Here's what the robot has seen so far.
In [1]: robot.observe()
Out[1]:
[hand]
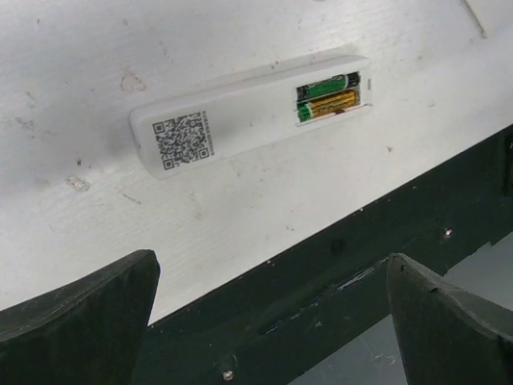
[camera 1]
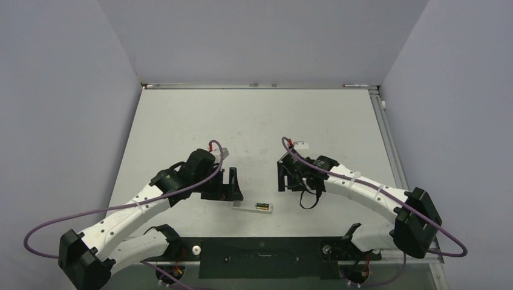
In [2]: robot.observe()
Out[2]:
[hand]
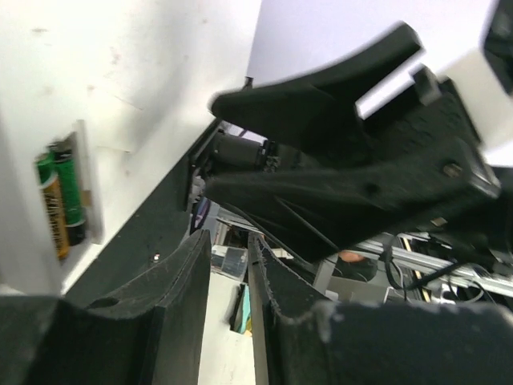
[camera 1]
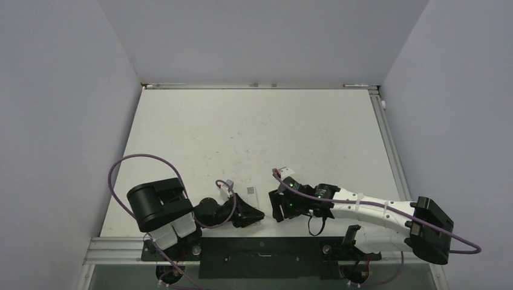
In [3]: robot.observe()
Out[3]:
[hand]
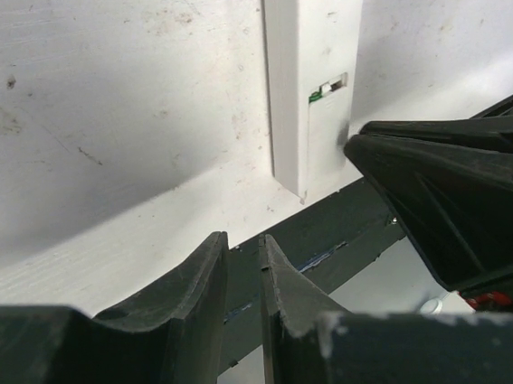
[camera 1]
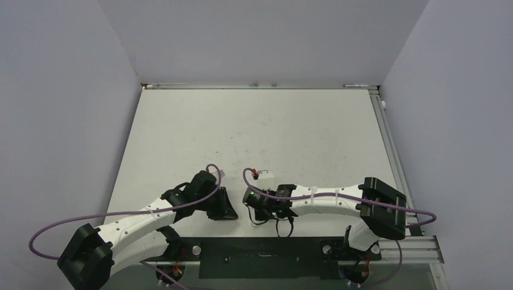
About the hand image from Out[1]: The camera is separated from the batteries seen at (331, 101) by 0.257 metres.
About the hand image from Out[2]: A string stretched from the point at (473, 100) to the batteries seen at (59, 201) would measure 0.186 metres.
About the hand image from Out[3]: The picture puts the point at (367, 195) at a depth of 0.305 metres.
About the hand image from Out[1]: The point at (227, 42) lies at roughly 0.235 metres from the camera.
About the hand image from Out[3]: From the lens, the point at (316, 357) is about 0.033 metres away.
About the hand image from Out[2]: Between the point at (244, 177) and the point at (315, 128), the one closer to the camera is the point at (244, 177).
